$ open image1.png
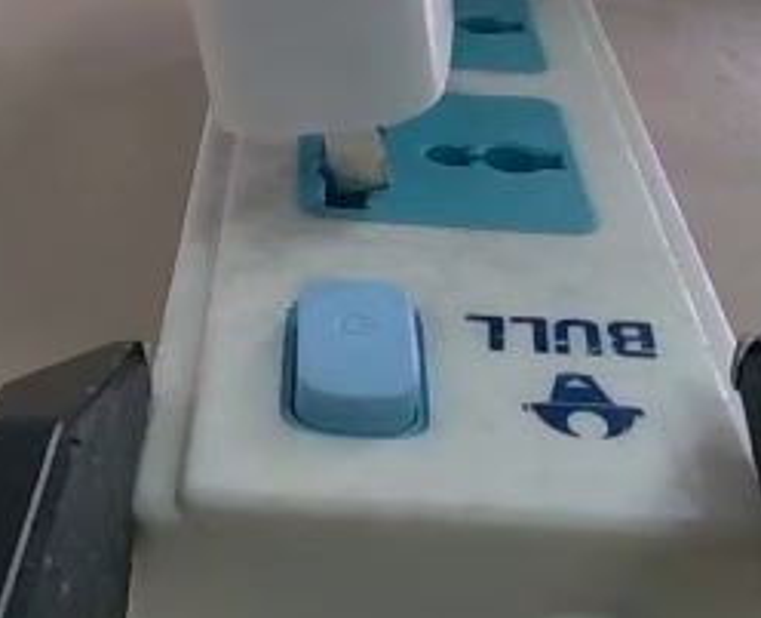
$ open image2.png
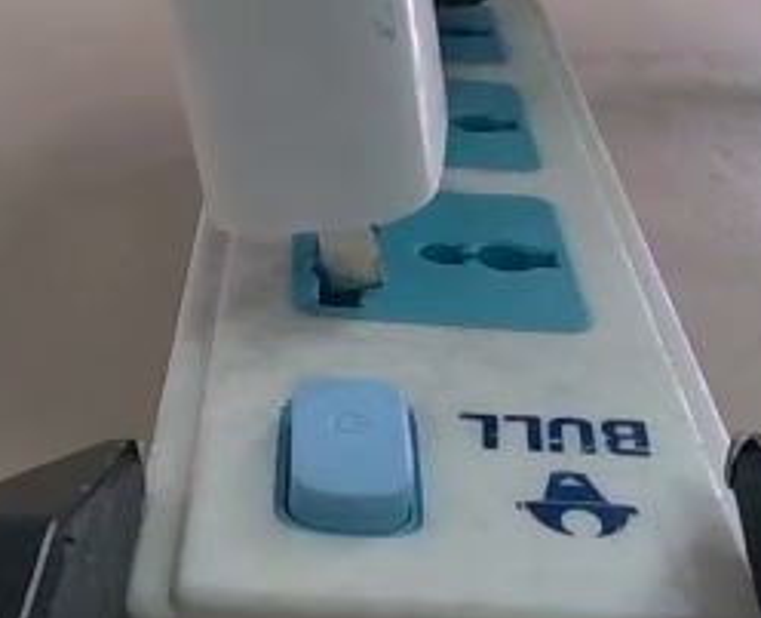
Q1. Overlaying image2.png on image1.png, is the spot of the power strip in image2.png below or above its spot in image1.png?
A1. below

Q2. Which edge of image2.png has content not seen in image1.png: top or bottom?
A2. top

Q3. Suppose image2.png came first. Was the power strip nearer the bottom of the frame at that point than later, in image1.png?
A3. yes

